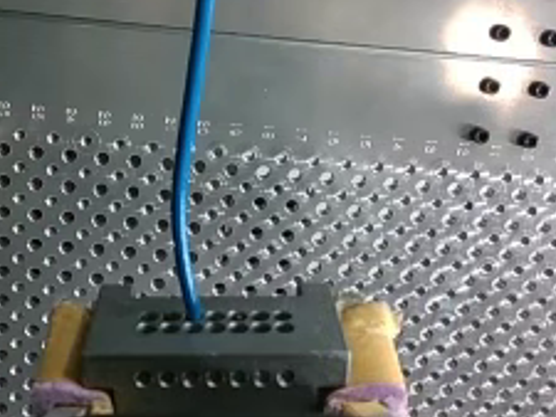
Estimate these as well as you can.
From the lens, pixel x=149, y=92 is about 17.3 inches away.
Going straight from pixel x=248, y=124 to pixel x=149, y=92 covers 2.5 inches.
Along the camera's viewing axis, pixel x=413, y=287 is 19.4 inches out.
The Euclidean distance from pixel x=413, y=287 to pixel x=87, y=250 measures 8.4 inches.
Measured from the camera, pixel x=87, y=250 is 18.3 inches away.
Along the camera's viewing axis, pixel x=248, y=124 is 17.8 inches out.
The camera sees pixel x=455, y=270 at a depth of 19.4 inches.
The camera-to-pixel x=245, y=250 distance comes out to 18.7 inches.
